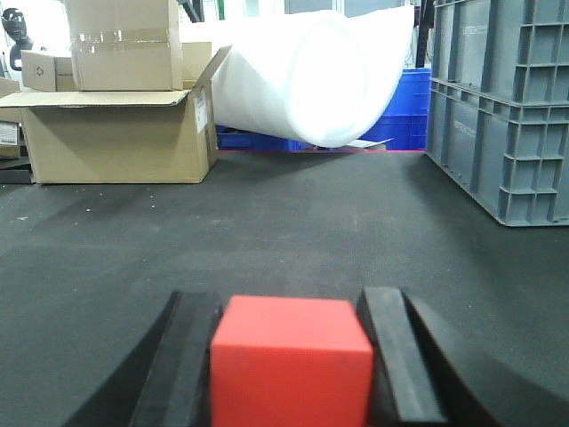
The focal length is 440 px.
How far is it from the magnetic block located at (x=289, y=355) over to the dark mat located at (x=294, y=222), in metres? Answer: Approximately 0.796 m.
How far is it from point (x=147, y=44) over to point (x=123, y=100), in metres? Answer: Approximately 0.147 m.
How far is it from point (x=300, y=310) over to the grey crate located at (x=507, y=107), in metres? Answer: Approximately 0.815 m.
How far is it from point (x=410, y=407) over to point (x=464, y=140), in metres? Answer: Approximately 1.031 m.
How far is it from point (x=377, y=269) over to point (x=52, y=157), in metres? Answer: Approximately 0.911 m.
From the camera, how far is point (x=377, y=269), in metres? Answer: Depth: 0.698 m.
